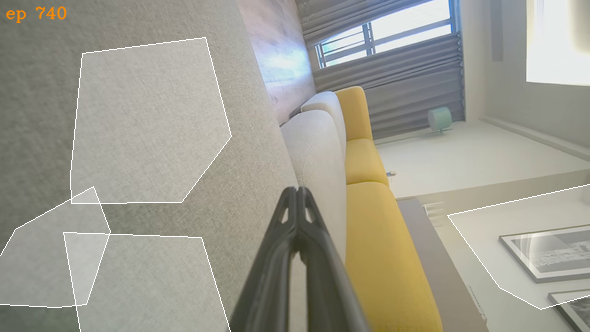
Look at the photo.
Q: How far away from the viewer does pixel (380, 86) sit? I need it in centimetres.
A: roughly 336.7 centimeters
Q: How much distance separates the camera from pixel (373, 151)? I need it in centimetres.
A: roughly 231.7 centimeters
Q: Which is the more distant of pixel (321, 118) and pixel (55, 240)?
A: pixel (321, 118)
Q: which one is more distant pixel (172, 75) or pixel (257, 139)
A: pixel (257, 139)
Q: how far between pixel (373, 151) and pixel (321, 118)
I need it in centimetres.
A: roughly 123.0 centimeters
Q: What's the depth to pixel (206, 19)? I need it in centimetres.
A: roughly 22.6 centimeters
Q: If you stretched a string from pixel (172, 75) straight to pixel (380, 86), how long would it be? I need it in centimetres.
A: roughly 371.3 centimeters
